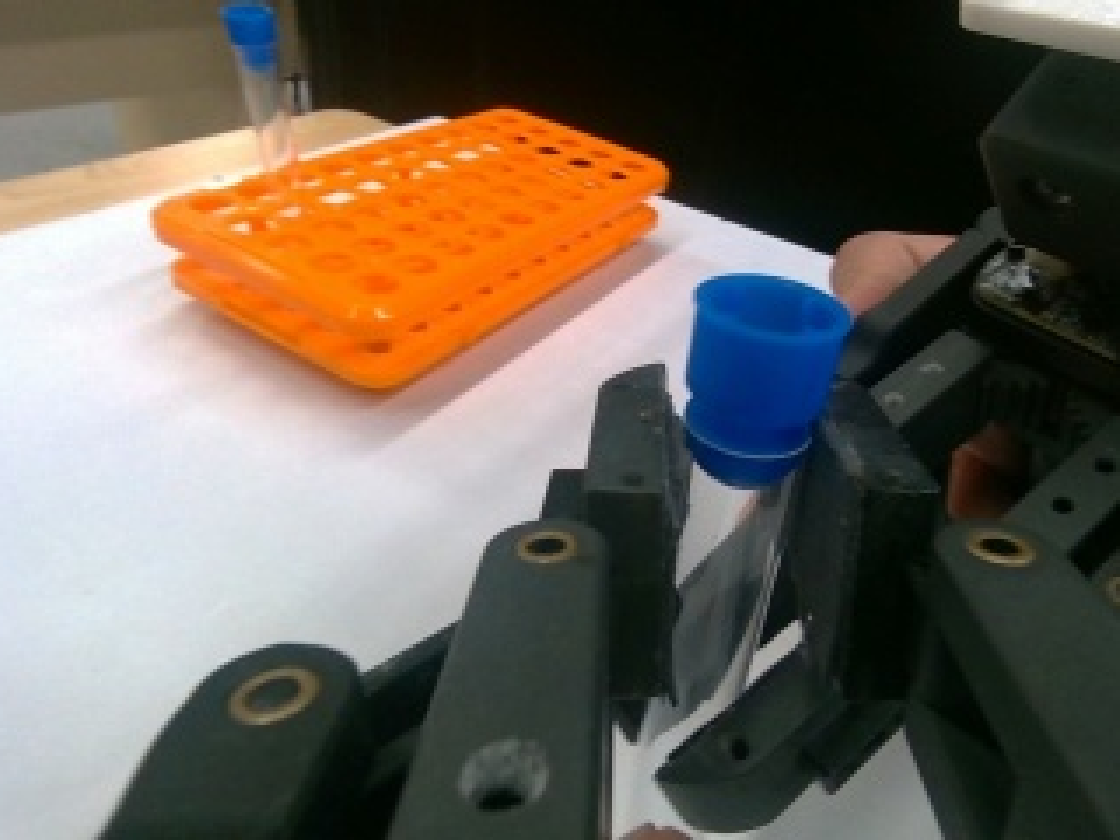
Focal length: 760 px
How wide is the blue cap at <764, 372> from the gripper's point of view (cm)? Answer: 1.6 cm
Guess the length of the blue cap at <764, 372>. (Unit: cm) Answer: 2.5 cm
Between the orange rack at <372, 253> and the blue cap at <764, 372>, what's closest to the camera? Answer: The blue cap
